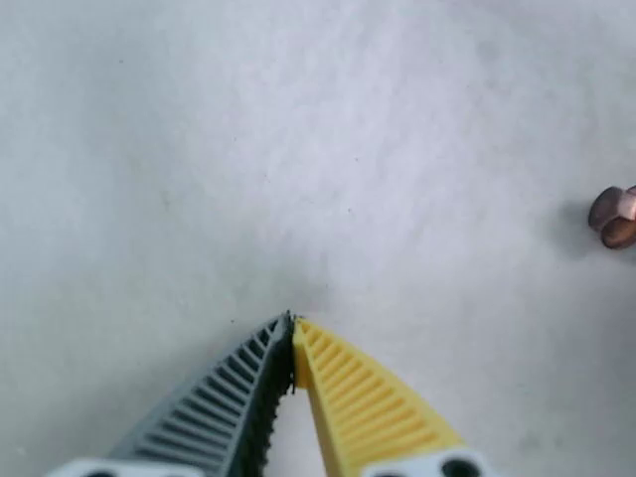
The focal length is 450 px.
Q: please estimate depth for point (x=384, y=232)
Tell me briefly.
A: That's 14.7cm.
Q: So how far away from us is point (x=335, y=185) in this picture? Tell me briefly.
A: Point (x=335, y=185) sits about 15.1cm away.
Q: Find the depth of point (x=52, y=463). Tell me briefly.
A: Looks like 14.0cm.
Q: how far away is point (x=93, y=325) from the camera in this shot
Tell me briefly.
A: Approximately 14.7cm.
